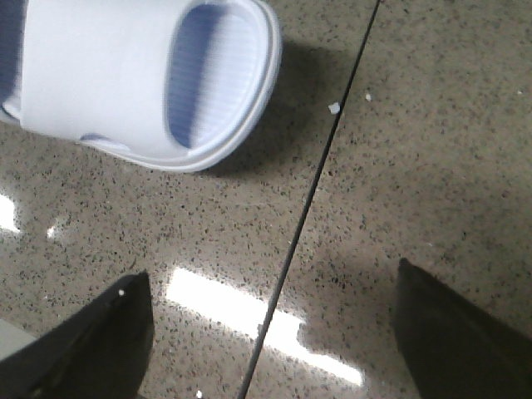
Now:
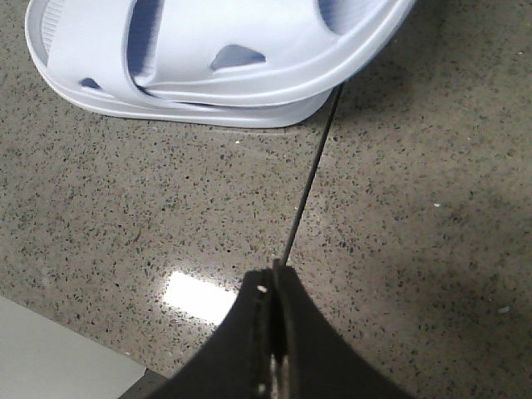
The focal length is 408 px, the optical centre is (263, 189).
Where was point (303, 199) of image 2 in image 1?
[297, 233]
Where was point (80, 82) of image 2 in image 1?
hidden
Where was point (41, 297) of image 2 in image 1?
[39, 321]
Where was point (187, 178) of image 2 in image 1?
[182, 206]
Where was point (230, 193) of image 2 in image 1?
[225, 223]
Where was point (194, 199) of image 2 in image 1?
[189, 228]
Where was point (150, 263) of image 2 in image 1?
hidden
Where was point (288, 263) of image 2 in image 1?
[280, 297]
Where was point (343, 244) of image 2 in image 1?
[335, 280]
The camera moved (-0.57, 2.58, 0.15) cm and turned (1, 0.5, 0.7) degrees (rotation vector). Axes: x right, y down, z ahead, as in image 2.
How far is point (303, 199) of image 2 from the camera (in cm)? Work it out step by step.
In image 1: (297, 233)
Lens distortion: small
With the camera's turn undone = (297, 233) rotated by (-1, -0.5, -0.7) degrees = (294, 240)
Parallax in y = 240 - 199 = 41 px
Pixels from centre = 240 - 189 = 51 px
Depth = (focal length · move down - pixels from centre · move ahead) / parallax = (408 · 2.58 - 51 · 0.15) / 41 = (1052.64 - 7.65) / 41 = 1044.99 / 41 = 25.5 cm
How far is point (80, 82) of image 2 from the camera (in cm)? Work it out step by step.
In image 1: hidden, so can't triangulate
Depth ≈ 29.0 cm
